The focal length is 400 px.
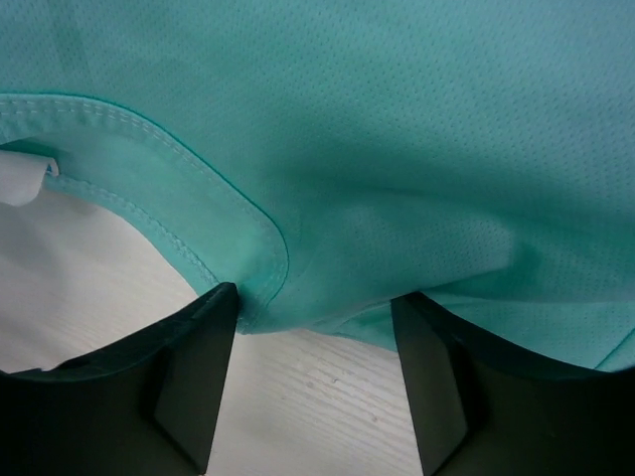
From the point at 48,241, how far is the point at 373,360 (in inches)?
5.87

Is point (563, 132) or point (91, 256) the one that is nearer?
point (563, 132)

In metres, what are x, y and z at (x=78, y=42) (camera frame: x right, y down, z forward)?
(-0.068, -0.055, 0.111)

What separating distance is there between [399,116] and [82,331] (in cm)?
17.2

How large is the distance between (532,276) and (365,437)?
10.9 cm

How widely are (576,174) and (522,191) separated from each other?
12mm

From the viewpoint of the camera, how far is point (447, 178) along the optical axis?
10.4 cm

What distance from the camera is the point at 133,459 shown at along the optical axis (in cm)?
7.0

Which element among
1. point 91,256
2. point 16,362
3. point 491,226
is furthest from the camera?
point 16,362

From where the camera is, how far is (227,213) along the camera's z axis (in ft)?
0.45

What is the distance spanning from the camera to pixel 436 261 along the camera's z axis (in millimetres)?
118

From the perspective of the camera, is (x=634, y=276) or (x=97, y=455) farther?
(x=634, y=276)

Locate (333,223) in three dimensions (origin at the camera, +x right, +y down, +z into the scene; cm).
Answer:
(0.5, -0.4, 12.4)

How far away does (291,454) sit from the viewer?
0.615 ft

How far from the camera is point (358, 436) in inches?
7.02

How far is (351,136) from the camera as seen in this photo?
0.10 meters

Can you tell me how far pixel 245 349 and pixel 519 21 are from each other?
0.491ft

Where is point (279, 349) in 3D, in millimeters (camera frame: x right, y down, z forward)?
(-16, 48, 170)

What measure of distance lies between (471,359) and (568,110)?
0.198ft

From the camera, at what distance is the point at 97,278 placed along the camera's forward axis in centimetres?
17.2

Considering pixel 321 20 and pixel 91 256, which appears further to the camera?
pixel 91 256

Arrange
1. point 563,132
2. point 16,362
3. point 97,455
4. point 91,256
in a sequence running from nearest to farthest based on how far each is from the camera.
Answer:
point 97,455, point 563,132, point 91,256, point 16,362

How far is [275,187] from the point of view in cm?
12.6
